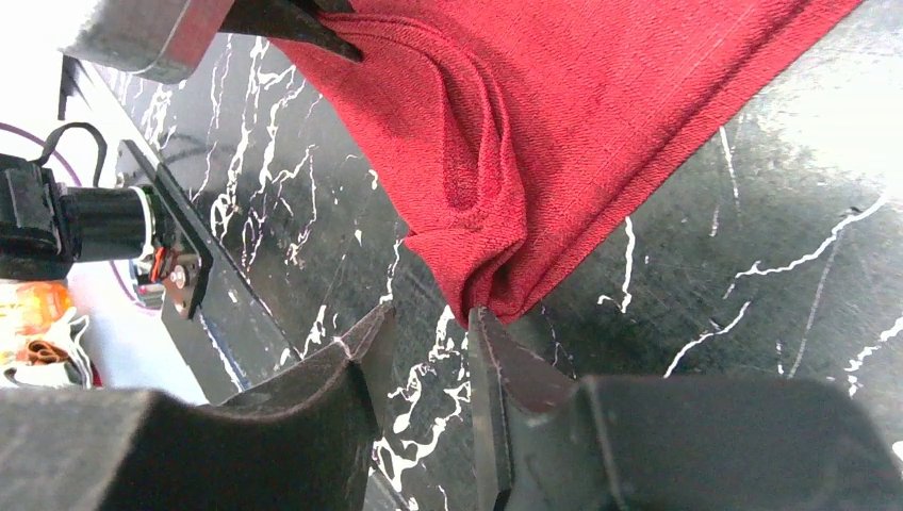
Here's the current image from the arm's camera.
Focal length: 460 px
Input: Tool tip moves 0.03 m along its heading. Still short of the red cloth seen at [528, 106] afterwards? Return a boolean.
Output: true
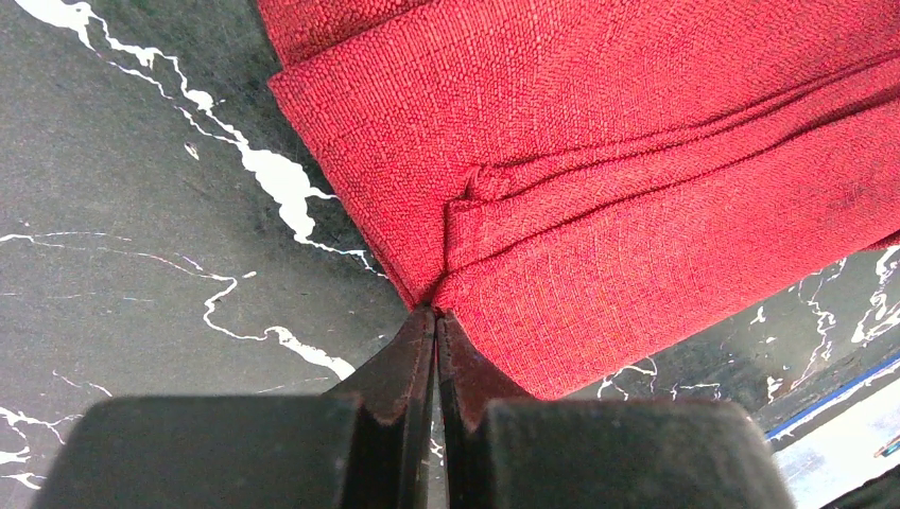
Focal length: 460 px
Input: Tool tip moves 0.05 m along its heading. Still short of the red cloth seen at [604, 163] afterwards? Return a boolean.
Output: false
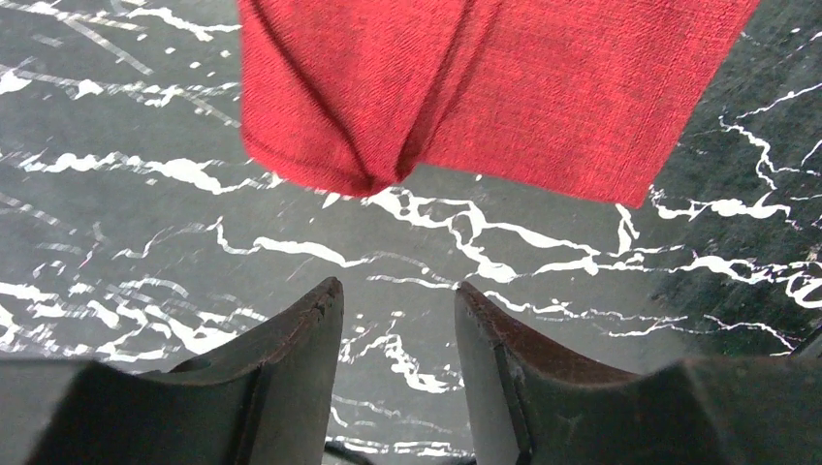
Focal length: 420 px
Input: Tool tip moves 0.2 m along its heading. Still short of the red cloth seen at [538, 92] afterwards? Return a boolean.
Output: false
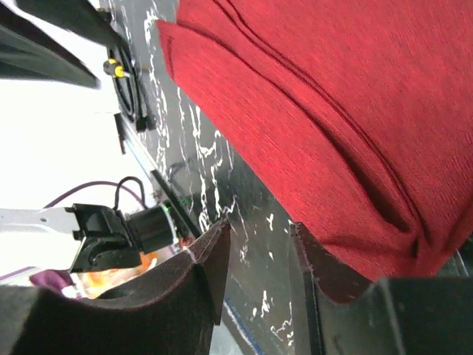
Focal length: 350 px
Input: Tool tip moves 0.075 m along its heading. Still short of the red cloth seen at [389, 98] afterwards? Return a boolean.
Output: false
